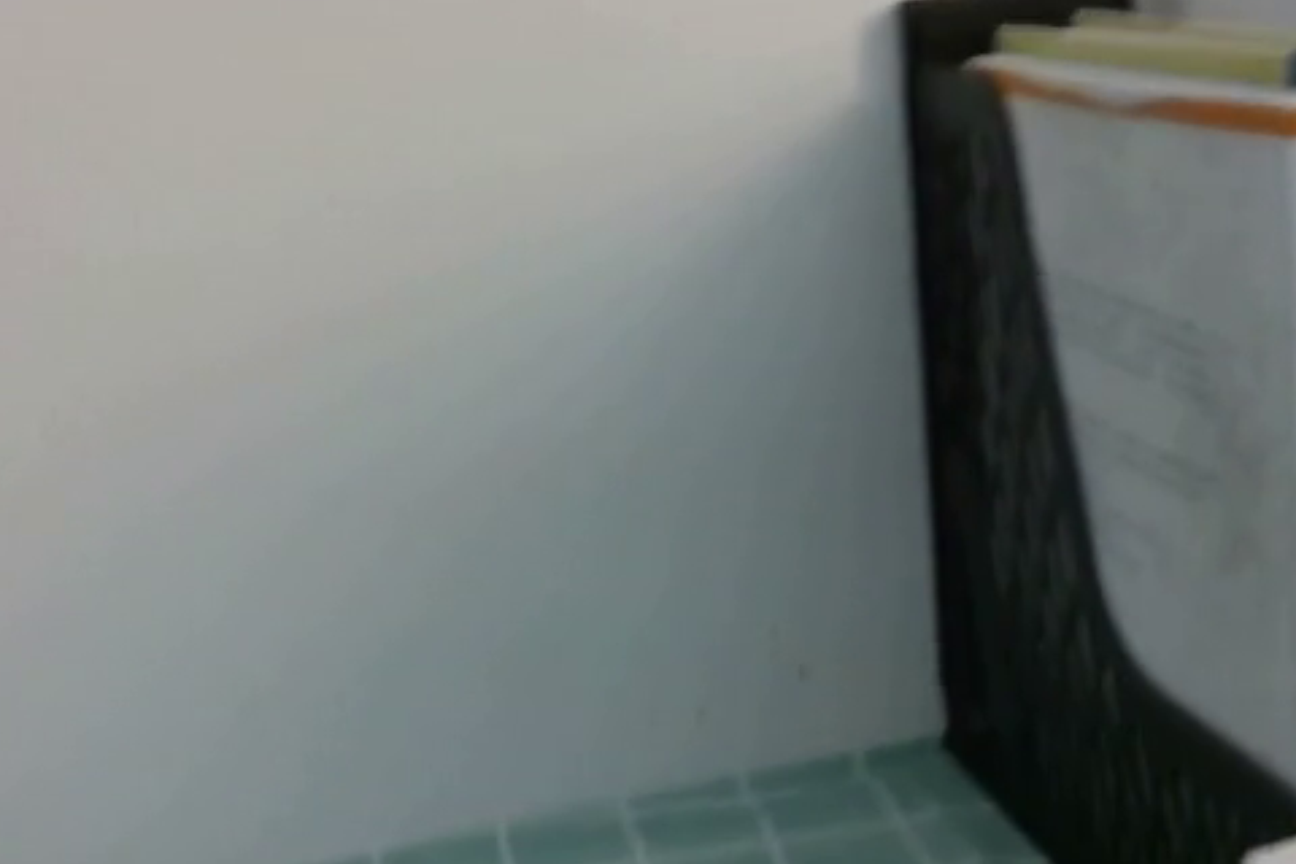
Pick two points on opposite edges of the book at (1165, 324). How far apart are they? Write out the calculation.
Physical size: about 16.9 cm
Edges: (1161, 73), (1173, 697)
Size in the image = sqrt((1173 - 1161)^2 + (697 - 73)^2) = 624 px
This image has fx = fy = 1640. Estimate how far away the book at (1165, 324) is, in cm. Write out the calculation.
Distance = focal length * physical size / size in the image = 1640 * 16.9 / 624 = 44.4 cm
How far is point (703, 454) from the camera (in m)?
0.606
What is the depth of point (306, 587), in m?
0.591
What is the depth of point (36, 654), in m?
0.578
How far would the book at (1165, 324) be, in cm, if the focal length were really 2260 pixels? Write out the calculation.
Distance = focal length * physical size / size in the image = 2260 * 16.9 / 624 = 61.2 cm
